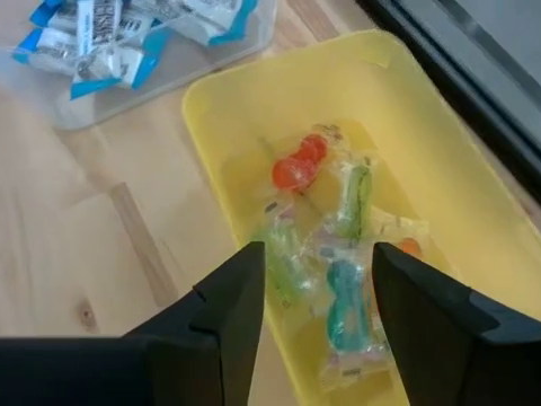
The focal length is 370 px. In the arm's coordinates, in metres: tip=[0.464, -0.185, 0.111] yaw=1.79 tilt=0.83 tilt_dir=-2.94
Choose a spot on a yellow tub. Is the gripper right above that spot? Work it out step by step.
Yellow tub: at (443, 214)
Where the gripper would land: (308, 321)
Error right in the image ~ 0.081 m
Error up in the image ~ 0.061 m
Image right, in the arm's axes = (cos(yaw), sin(yaw)) = (cos(1.79), sin(1.79)) = (-0.217, 0.976)
Image up, in the arm's axes = (-sin(yaw), cos(yaw)) = (-0.976, -0.217)
Move = error right * image right + error up * image up = 0.081 * (-0.217, 0.976) + 0.061 * (-0.976, -0.217) = (-0.077, 0.066) m
New position = tip + move = (0.464, -0.185) + (-0.077, 0.066) = (0.387, -0.119) m
Length of the move = sqrt((-0.077)**2 + 0.066**2) = 0.101 m
Lined up (within 0.02 m)? 0.101 >= 0.02, so no
